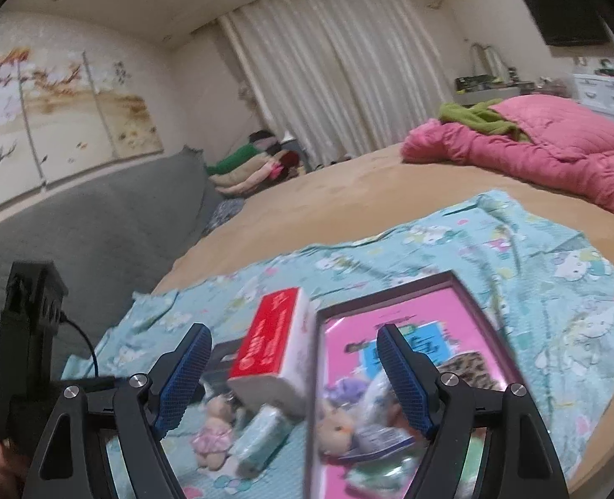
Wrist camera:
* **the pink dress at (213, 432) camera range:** 24.5 centimeters
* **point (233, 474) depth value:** 21.0 centimeters
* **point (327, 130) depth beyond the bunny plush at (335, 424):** 240.6 centimeters
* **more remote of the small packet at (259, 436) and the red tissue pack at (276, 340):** The red tissue pack
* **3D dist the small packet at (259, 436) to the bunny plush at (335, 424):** 8.1 centimeters
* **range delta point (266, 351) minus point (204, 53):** -194.8 centimeters
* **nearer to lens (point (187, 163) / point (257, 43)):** Point (187, 163)
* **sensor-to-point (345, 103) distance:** 247.3 centimeters
